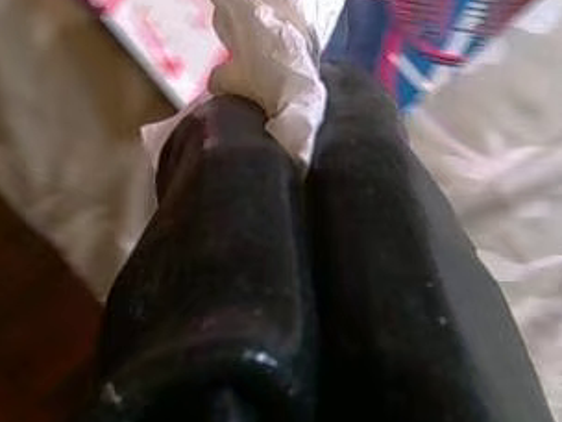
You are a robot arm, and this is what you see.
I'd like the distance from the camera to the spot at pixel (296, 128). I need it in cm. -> Close to 7.2 centimeters.
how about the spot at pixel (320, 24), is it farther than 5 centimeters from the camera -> Yes.
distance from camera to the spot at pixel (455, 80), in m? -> Estimated at 0.275 meters.
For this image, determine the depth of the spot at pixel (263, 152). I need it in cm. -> About 6.7 centimeters from the camera.
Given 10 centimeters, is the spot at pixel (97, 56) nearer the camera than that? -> No.
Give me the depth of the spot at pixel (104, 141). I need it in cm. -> It's roughly 27.1 centimeters from the lens.
